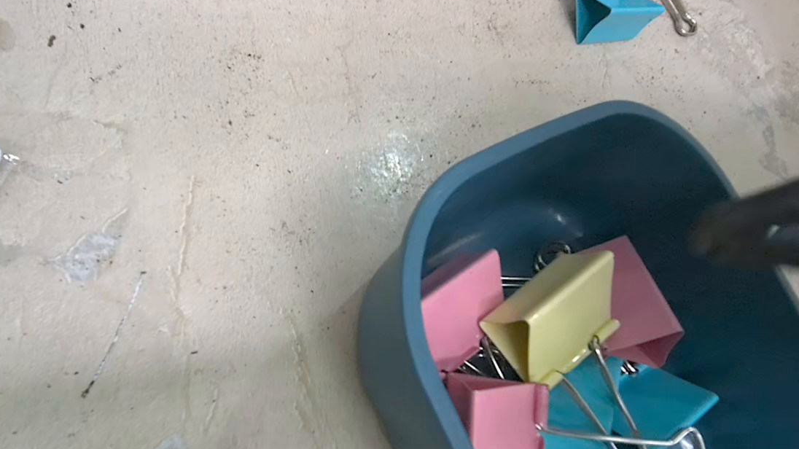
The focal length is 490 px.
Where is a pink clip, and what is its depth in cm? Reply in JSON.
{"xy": [464, 294], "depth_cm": 18.3}
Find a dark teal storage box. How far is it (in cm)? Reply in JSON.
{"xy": [609, 172], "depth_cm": 21.1}
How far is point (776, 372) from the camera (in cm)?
19.4
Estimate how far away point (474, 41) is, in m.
0.252
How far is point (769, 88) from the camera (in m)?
0.352
